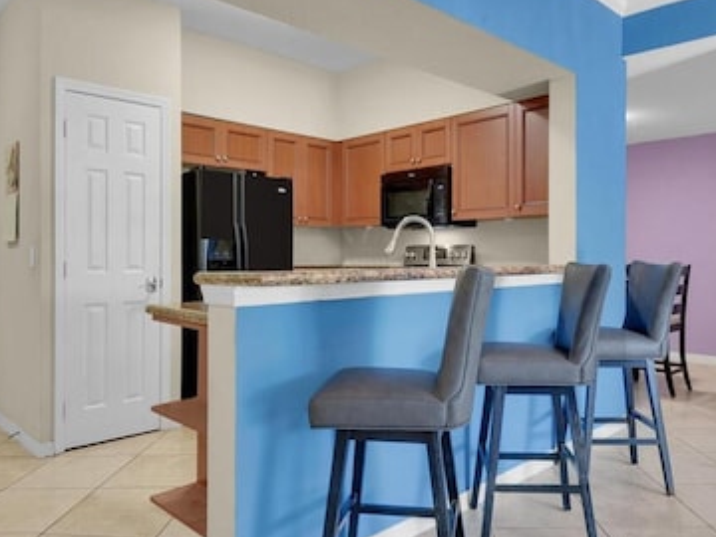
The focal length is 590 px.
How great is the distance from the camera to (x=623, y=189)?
355 cm

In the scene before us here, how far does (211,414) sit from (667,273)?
2084 millimetres

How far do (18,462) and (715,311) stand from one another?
6039 millimetres

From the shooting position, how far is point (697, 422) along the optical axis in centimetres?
378

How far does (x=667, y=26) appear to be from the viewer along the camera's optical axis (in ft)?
11.0

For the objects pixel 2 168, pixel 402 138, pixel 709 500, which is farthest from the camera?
pixel 402 138

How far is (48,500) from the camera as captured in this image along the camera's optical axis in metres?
2.71

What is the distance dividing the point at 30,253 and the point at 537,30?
2.98 m

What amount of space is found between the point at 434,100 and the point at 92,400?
3.06 meters

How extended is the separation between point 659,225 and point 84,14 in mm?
5642

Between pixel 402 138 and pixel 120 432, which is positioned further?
pixel 402 138

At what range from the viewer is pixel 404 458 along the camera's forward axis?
2.22 meters

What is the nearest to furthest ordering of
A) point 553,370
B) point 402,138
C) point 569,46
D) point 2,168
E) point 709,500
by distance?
point 553,370 → point 709,500 → point 569,46 → point 2,168 → point 402,138

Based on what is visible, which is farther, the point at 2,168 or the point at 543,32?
the point at 2,168

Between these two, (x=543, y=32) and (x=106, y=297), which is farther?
(x=106, y=297)

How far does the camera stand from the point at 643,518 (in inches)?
94.1

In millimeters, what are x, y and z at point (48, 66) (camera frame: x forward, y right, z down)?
(3308, -1664, -1095)

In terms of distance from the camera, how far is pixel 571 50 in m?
3.14

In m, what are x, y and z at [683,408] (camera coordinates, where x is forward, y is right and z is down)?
(4.16, 2.35, 1.01)

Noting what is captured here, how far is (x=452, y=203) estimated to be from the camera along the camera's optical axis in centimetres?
423

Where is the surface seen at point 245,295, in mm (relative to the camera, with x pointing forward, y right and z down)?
(1726, -318, 76)

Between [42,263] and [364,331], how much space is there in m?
2.18

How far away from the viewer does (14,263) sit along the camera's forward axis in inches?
145
